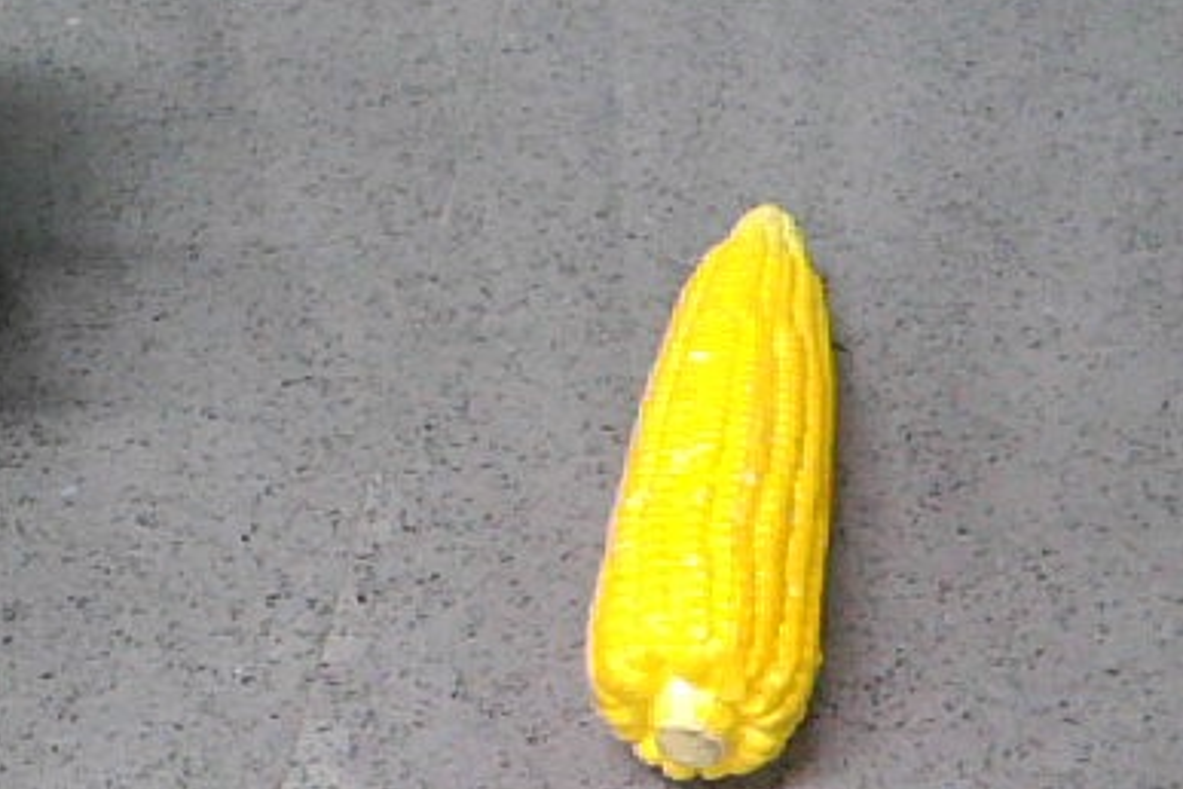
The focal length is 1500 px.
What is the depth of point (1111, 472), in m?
0.394
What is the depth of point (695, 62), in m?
0.524
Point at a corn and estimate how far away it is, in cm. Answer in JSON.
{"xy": [713, 573], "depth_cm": 31.4}
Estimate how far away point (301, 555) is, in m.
0.382
